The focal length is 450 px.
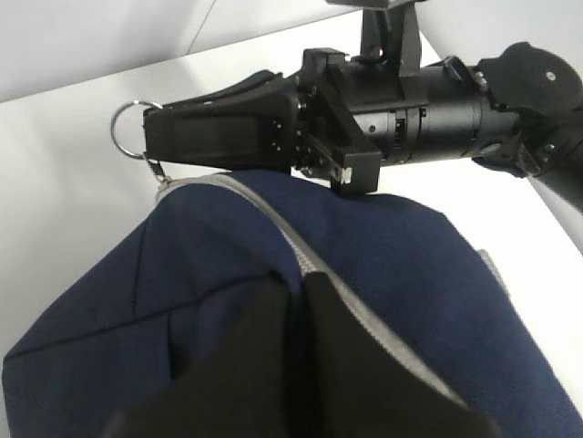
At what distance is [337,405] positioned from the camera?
0.06 m

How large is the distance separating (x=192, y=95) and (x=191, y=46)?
7.0 cm

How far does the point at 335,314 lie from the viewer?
0.09 metres

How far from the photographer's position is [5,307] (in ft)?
0.93

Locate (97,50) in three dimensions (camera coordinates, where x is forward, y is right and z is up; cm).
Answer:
(38.3, -16.5, 12.9)

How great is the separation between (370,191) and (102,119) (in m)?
0.28

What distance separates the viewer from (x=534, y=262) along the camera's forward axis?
1.885 ft

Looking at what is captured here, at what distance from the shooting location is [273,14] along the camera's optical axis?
1.743ft

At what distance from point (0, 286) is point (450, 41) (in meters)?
0.65

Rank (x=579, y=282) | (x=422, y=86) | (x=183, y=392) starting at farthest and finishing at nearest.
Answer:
(x=579, y=282) → (x=422, y=86) → (x=183, y=392)

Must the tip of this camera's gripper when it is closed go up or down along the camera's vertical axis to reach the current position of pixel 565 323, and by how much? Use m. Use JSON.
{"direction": "down", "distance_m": 0.115}

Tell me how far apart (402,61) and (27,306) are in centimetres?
27.1

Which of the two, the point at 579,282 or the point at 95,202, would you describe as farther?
the point at 579,282

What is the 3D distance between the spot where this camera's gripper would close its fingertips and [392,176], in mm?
405

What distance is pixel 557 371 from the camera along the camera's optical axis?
1.664 feet

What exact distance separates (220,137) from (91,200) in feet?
0.60

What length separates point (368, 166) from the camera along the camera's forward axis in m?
0.17

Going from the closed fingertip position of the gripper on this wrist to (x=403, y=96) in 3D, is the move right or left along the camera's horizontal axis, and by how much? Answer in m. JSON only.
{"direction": "right", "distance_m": 0.053}

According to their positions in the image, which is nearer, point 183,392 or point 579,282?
point 183,392

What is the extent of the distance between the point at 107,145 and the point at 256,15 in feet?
0.81

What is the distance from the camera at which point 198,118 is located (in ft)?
0.66

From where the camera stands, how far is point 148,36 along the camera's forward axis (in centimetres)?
41.4

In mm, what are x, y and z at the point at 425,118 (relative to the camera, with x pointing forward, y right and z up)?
(227, 68, 43)

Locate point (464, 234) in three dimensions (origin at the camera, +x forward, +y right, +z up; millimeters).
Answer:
(527, 202, -35)

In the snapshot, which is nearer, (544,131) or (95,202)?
(544,131)

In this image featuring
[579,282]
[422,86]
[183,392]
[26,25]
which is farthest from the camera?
[579,282]

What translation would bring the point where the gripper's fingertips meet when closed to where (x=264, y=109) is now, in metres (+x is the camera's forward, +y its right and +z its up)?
(0.081, -0.014, 0.074)
